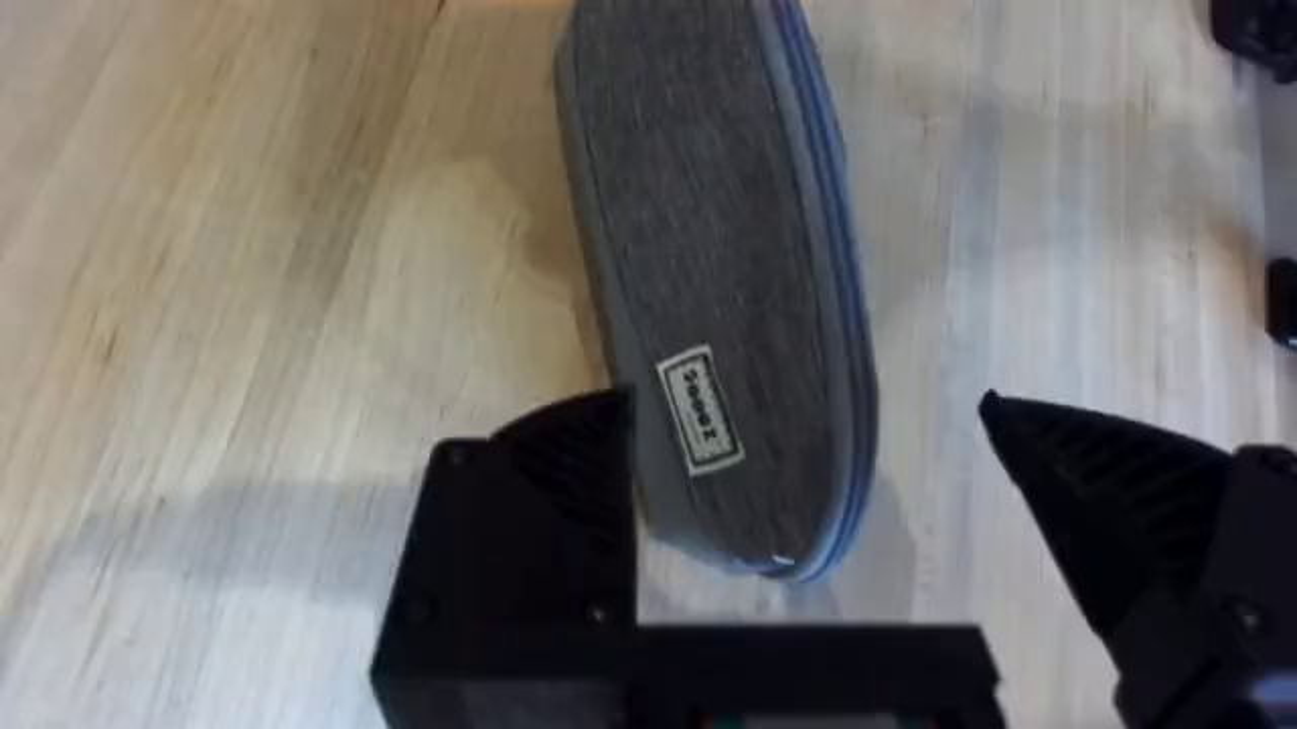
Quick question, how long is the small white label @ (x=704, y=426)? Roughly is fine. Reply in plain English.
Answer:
37 mm, roughly.
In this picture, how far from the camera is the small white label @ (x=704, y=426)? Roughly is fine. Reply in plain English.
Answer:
Approximately 222 mm.
